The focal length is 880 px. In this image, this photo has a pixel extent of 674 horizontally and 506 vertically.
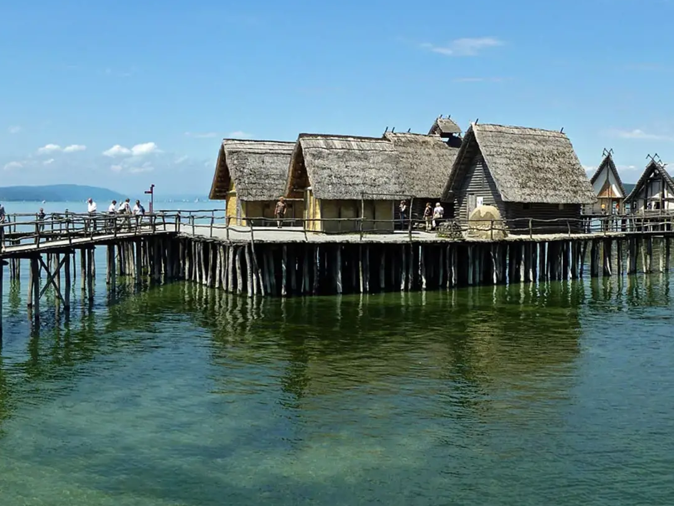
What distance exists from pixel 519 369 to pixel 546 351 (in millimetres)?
2588

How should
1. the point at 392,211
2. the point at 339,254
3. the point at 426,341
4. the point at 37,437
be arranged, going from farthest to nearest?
the point at 392,211
the point at 339,254
the point at 426,341
the point at 37,437

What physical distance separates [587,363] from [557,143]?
23647 millimetres

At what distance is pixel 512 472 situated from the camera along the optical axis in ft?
47.5

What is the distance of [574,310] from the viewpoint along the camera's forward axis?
32444mm

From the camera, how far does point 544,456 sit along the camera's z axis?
1531 centimetres

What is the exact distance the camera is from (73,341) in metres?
26.2

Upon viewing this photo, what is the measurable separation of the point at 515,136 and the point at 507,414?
27.0 metres

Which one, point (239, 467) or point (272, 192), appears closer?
point (239, 467)

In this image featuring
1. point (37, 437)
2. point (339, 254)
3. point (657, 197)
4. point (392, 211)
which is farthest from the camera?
point (657, 197)

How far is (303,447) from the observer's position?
15853 mm

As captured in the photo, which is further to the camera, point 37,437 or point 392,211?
point 392,211

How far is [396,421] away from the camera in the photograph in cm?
1742

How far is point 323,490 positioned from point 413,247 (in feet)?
78.5

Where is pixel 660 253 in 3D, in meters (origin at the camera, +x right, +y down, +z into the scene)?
(22.28, 0.04, 60.25)

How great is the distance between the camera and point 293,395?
19603 millimetres

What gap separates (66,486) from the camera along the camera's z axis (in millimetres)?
13894

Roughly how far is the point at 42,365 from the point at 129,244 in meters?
21.5

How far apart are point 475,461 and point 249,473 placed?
12.3 feet

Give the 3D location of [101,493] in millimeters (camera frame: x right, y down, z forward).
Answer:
(-3517, 3591, 13611)

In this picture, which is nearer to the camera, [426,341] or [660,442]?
[660,442]

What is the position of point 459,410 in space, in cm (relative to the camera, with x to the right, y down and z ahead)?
(252, 321, 1826)

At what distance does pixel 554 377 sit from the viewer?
2135 cm
